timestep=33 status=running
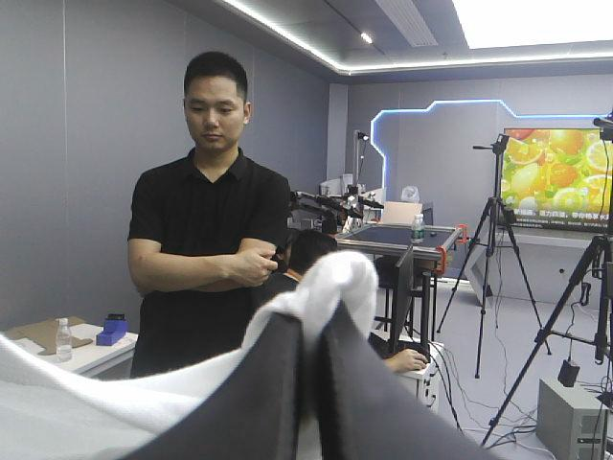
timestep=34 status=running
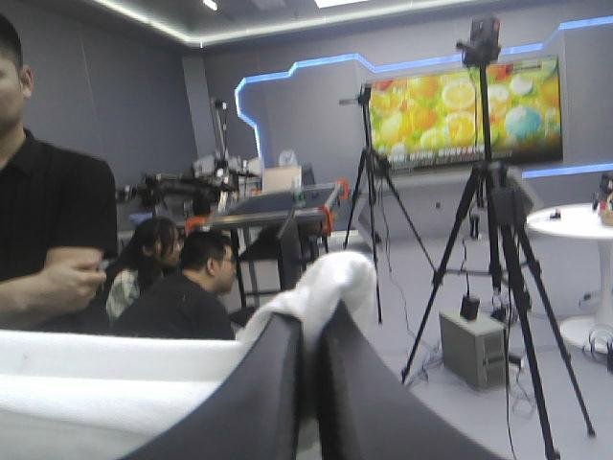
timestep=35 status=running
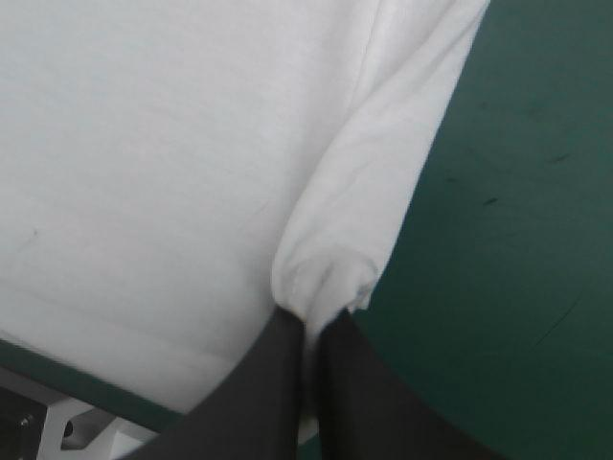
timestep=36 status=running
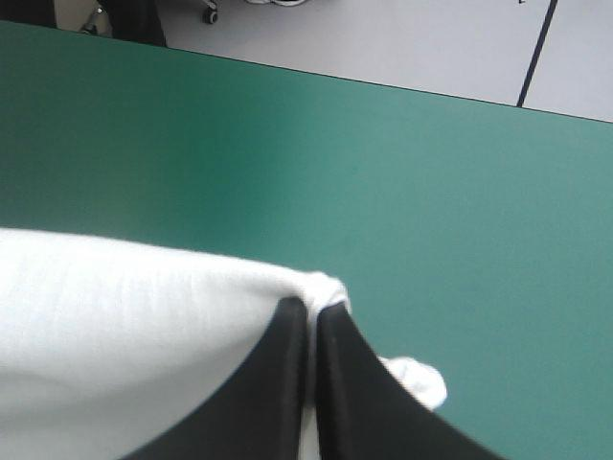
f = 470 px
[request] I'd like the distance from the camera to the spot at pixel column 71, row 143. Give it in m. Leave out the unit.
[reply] 0.6
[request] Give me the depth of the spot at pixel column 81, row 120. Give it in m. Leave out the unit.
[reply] 0.6
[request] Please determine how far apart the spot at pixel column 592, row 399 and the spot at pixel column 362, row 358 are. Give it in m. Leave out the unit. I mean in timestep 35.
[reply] 0.2
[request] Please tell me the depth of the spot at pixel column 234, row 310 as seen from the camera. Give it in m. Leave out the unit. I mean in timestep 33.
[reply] 1.2
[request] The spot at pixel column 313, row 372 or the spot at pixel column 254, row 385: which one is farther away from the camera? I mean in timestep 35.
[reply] spot at pixel column 313, row 372
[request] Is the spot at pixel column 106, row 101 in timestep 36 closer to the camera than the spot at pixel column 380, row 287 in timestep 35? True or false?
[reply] False
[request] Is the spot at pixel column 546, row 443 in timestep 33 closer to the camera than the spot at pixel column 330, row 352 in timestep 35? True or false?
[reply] False
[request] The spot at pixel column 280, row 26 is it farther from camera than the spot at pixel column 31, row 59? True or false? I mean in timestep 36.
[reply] True
